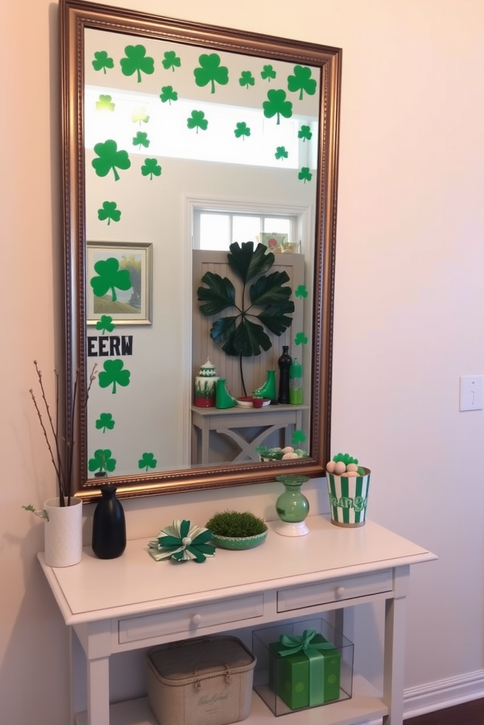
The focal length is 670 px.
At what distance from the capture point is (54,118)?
1.70 m

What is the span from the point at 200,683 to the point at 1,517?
67 centimetres

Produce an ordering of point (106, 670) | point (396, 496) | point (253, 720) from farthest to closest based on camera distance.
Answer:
point (396, 496) → point (253, 720) → point (106, 670)

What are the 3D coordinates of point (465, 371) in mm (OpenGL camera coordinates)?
(790, -33, -2354)

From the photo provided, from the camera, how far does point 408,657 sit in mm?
2338

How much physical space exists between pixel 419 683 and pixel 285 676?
0.75 metres

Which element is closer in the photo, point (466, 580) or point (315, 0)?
point (315, 0)

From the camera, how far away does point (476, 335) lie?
236 centimetres

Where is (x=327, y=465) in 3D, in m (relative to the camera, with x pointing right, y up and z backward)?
(0.26, -0.31, -2.03)

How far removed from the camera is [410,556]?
1807 mm

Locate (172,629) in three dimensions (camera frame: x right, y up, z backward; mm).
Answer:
(-161, -617, -1554)

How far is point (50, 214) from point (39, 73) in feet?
1.15

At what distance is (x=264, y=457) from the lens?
2.02 metres

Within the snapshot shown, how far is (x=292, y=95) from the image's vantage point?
6.35 ft

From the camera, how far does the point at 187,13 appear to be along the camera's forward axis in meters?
1.81

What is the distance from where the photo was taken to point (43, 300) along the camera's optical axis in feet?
5.68

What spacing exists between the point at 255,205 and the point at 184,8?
56cm

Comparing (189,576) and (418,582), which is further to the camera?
(418,582)

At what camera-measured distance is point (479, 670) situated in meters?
2.47

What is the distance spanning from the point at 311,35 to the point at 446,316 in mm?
1011

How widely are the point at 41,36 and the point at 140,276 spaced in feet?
2.12

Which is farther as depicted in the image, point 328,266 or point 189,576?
point 328,266

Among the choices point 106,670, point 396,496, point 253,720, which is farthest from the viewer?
point 396,496
